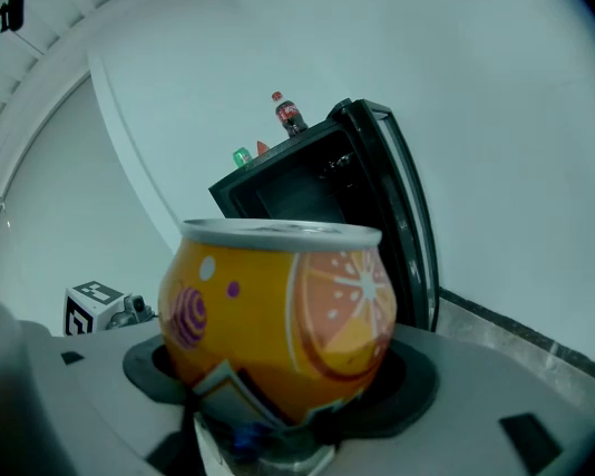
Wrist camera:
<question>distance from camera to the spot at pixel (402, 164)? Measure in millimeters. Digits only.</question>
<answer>588</answer>
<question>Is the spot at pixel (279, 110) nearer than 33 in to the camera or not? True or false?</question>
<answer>true</answer>
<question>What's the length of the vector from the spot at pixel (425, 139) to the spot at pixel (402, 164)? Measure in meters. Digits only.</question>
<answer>0.132</answer>
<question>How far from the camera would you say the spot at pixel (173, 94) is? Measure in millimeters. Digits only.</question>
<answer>495</answer>
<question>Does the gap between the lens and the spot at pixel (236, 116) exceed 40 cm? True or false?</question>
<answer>true</answer>
